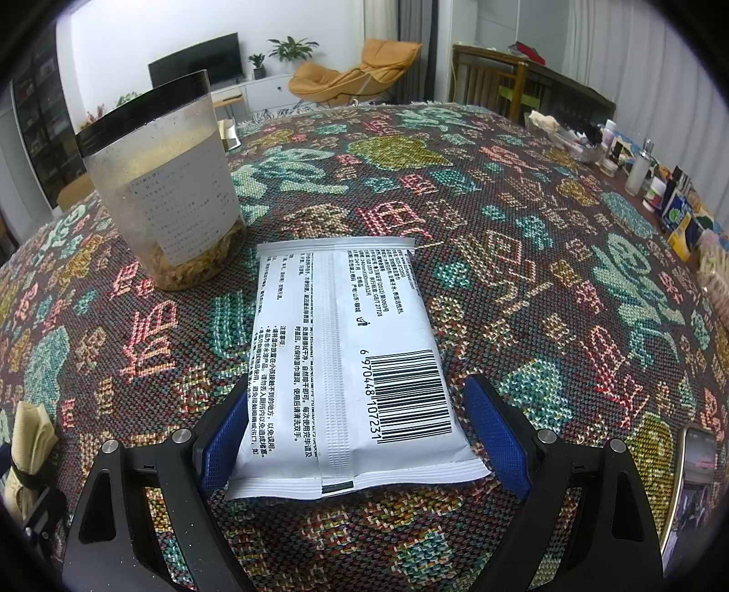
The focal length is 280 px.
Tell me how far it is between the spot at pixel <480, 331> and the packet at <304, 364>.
9.0 centimeters
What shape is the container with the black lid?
It is roughly cylindrical.
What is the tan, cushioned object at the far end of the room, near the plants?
It is a lounge chair.
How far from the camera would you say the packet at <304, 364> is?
10.9 centimeters
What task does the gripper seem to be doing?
Picking up or placing a packet
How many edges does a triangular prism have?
A triangular prism has nine edges.
